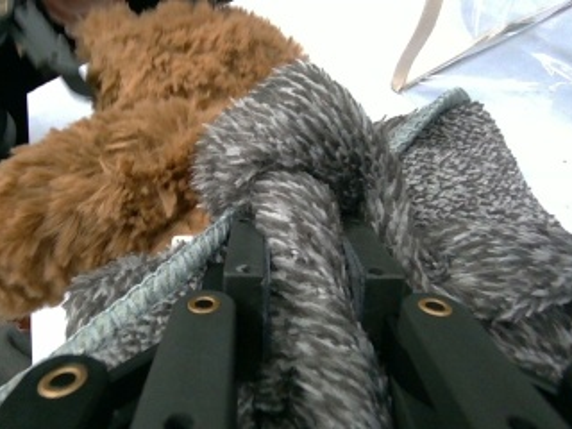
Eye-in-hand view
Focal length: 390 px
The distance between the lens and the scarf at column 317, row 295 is 7.7 centimetres.
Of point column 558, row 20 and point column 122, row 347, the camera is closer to point column 122, row 347.
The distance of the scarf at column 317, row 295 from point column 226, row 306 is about 1.9 centimetres.
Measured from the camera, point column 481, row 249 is 10.1 centimetres away.
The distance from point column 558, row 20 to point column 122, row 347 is 40.4 centimetres.
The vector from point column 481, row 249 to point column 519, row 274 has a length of 1.0 centimetres.
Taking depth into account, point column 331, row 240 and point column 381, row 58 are 30.6 centimetres apart.
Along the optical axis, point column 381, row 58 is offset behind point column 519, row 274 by 25.3 centimetres.
